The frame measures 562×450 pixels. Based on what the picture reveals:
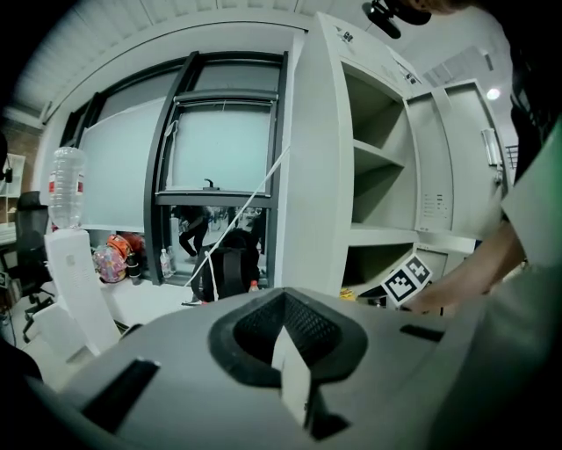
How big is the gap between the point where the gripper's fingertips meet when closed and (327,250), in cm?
15.4

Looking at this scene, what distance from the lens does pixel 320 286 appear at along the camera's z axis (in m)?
0.253

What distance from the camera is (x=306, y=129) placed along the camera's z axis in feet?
1.210

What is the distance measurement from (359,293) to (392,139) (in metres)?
0.550

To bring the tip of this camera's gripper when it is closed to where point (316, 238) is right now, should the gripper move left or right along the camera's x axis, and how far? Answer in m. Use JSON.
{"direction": "right", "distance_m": 0.072}

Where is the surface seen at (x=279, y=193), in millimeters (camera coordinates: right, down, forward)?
(-9, -199, 848)

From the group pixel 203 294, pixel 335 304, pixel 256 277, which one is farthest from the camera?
pixel 256 277

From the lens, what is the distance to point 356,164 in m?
0.386

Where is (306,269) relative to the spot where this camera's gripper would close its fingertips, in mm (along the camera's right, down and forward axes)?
(60, 66, 226)

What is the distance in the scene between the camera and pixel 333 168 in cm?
22.7

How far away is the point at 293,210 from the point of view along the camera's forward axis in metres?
0.496

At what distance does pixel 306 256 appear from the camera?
34.1 centimetres

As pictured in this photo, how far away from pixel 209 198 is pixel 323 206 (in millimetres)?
811

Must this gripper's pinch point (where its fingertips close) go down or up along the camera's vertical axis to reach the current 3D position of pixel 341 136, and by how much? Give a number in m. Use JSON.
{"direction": "up", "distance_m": 0.211}

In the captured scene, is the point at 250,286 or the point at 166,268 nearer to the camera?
the point at 250,286

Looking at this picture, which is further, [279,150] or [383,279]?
[279,150]

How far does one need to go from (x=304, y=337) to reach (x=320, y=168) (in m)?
0.302

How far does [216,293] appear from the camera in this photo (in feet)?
1.896

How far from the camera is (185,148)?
0.801m

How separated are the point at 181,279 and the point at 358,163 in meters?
1.329

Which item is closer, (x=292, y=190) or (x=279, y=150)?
(x=292, y=190)

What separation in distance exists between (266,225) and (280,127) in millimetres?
719

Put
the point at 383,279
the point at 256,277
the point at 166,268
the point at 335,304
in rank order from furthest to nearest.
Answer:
the point at 166,268 → the point at 256,277 → the point at 383,279 → the point at 335,304

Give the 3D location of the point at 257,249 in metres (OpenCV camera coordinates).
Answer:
(-0.177, 0.189, 0.986)

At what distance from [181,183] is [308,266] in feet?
3.409

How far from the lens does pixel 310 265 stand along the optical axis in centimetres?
31.4

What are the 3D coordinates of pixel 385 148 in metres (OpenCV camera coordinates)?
(0.375, -0.272, 0.367)
